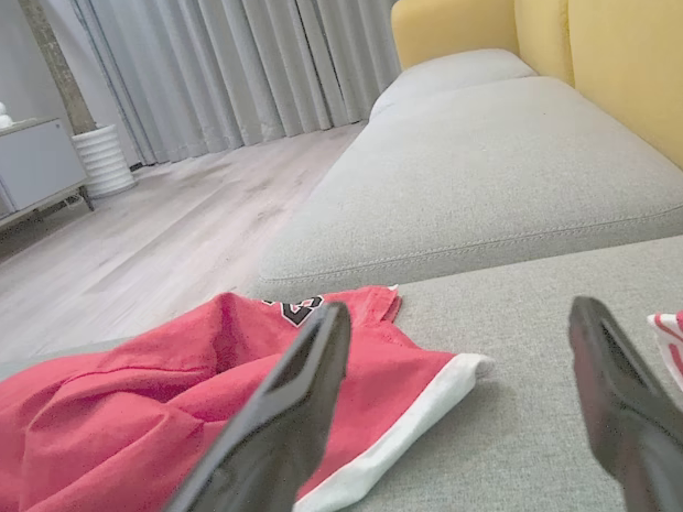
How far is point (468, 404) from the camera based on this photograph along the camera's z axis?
261mm

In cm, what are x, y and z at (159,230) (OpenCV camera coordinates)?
(-72.1, -10.0, 238.6)

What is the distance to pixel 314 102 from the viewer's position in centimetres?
374.9

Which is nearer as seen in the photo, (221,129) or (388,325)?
(388,325)

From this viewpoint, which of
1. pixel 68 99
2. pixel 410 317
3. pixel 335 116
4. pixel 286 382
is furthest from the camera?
pixel 335 116

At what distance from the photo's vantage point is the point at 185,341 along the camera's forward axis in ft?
0.961

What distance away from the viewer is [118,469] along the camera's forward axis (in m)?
0.218

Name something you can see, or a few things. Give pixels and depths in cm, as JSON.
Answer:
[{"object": "shorts", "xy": [110, 428], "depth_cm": 23.8}]

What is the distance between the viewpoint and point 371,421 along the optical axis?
0.243m

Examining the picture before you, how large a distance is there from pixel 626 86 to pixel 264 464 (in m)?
1.020

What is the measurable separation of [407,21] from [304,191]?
103.1 cm

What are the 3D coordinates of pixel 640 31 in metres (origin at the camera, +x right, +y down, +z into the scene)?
(0.466, -0.357, 0.787)

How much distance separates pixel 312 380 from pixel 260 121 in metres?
3.930

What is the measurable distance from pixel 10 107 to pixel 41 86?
279 mm

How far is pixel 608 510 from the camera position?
18.5 cm

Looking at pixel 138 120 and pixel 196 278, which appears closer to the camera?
pixel 196 278

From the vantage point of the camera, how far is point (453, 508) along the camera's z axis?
210 mm

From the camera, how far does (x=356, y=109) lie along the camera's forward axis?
12.169 ft
